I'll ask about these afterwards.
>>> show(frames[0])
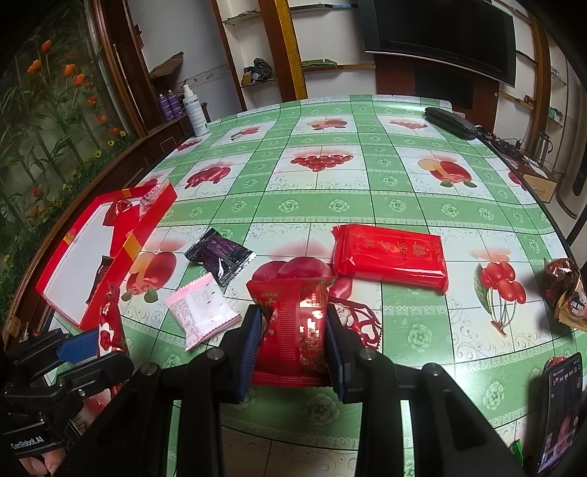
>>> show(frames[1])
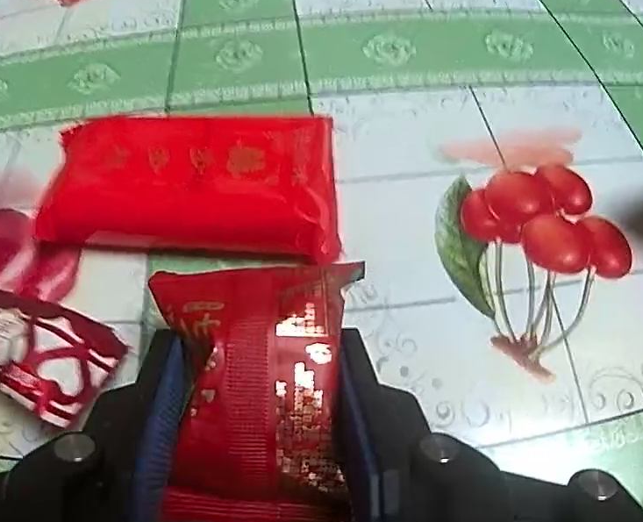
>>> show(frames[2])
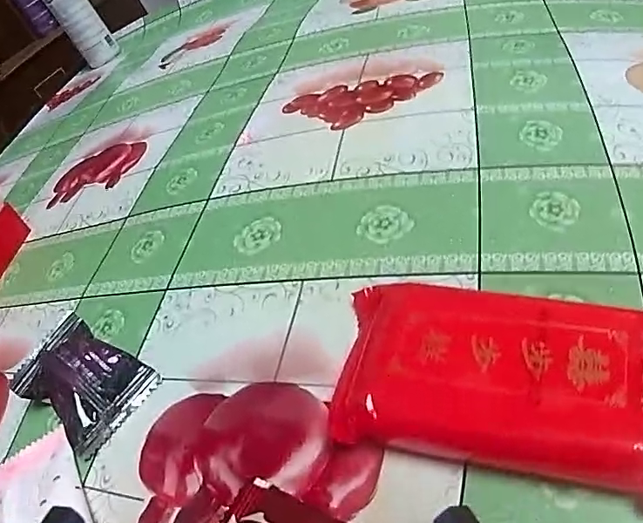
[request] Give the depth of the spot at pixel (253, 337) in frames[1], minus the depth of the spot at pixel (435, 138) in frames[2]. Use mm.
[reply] -143 mm
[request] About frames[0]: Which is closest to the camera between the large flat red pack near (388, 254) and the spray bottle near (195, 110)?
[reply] The large flat red pack
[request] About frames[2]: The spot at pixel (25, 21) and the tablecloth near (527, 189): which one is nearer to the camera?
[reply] The tablecloth near (527, 189)
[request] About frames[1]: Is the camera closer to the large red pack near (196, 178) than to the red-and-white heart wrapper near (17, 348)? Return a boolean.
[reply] False
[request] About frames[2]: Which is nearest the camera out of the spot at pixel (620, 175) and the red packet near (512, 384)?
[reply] The red packet near (512, 384)
